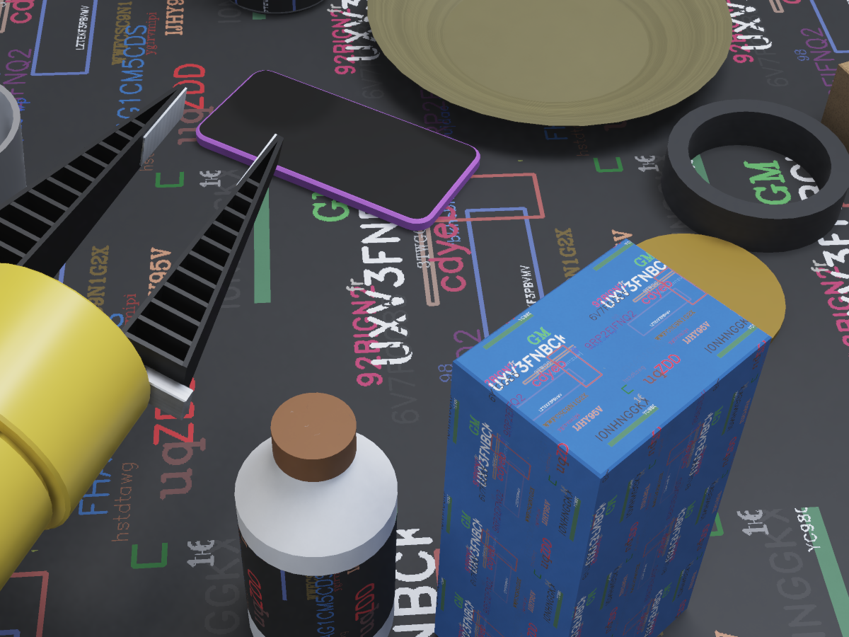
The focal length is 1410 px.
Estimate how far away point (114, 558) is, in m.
0.597
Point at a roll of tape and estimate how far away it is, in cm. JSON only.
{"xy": [765, 134], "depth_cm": 78.7}
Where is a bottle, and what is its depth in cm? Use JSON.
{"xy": [318, 526], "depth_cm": 49.8}
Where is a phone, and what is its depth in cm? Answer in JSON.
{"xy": [342, 148], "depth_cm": 77.0}
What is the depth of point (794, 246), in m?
0.737
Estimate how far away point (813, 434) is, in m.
0.654
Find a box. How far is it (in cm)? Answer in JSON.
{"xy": [592, 455], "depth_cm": 42.8}
